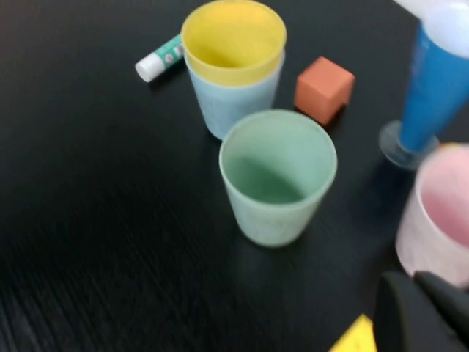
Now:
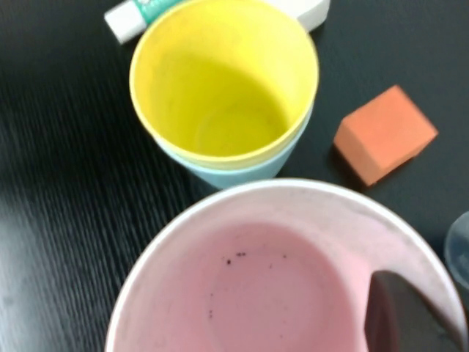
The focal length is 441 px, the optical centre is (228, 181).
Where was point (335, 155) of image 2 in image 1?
[296, 112]
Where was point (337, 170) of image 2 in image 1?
hidden
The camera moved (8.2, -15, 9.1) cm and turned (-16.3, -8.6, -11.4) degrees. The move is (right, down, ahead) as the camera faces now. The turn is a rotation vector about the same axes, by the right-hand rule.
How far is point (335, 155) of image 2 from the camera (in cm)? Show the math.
Match in image 1: (296, 112)
Lens distortion: small
Without the rotation = (296, 112) rotated by (16.3, 8.6, 11.4) degrees = (403, -7)
Parallax in y = -7 - 155 = -162 px
Pixels from centre = -7 - 181 = -188 px
Depth = (focal length * move down - pixels from centre * move ahead) / parallax = (441 * (-15) - (-188) * 9.1) / (-162) = (-6615 - (-1710.8)) / (-162) = -4904.2 / (-162) = 30.3 cm
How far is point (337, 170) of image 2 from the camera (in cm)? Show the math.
Match in image 1: hidden, so can't triangulate
Estimated depth ≈ 29.8 cm
